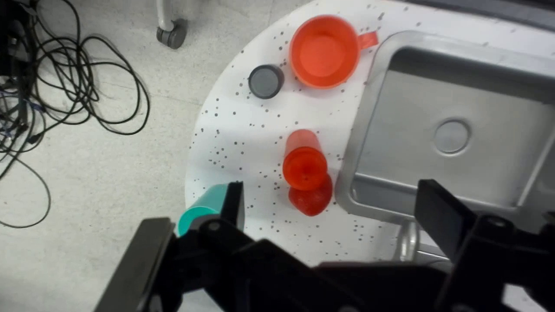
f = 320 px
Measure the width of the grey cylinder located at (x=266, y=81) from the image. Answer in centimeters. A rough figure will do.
~3 cm
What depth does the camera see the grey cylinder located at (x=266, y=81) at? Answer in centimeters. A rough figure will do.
~26 cm
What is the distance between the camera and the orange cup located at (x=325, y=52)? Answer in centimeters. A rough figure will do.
~30 cm
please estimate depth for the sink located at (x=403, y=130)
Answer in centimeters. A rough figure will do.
~37 cm
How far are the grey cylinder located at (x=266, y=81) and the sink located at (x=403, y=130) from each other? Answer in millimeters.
~195 mm
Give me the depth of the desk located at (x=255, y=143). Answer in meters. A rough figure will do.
~0.33 m
